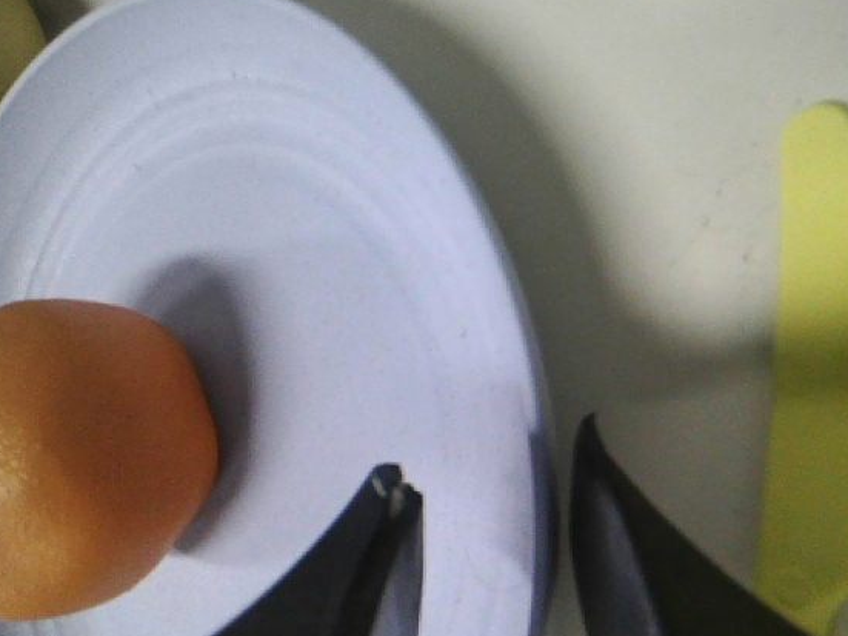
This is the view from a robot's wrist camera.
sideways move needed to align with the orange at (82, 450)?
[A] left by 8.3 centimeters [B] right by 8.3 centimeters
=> [A] left by 8.3 centimeters
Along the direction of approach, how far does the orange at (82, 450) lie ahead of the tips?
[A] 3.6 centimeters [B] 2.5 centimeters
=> [A] 3.6 centimeters
